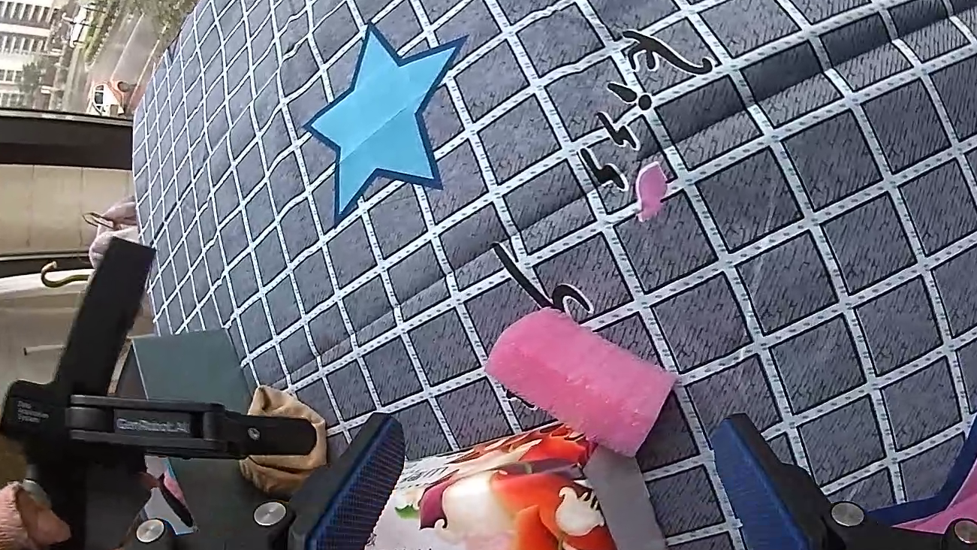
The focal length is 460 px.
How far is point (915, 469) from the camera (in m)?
0.16
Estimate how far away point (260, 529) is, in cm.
6.5
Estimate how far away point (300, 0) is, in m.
0.28
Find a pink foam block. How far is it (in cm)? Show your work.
Pixel: (563, 368)
Endpoints: (501, 333), (654, 420)
Span in pixels = √((654 − 501)² + (420 − 333)²) = 176 px
Real span ≈ 6.9 cm
Distance = focal length × real span ÷ span in pixels = 460 × 6.9 ÷ 176 = 18.0 cm
